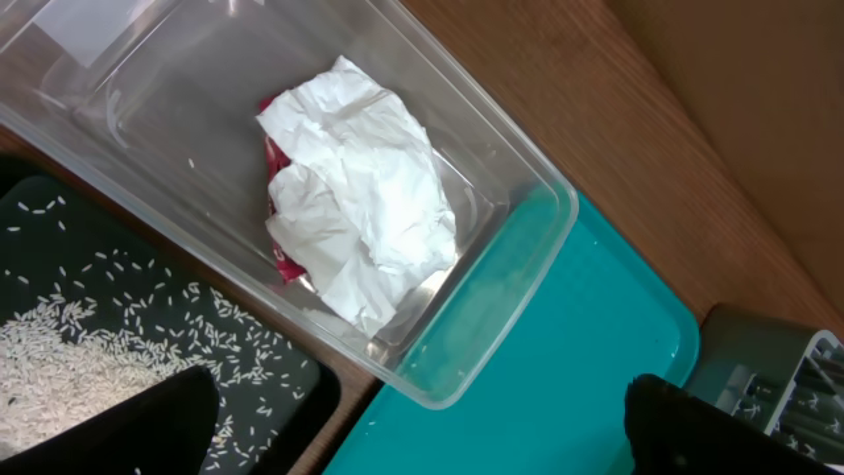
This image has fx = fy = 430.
Along the tool's pointing axis, how far past the tip is the small red sauce packet at pixel (273,147)?
Answer:
21.8cm
What left/right and up/down correction puts the small red sauce packet at pixel (273,147) dead ahead of the jaws?
Answer:
Left: 10.2cm, up: 0.0cm
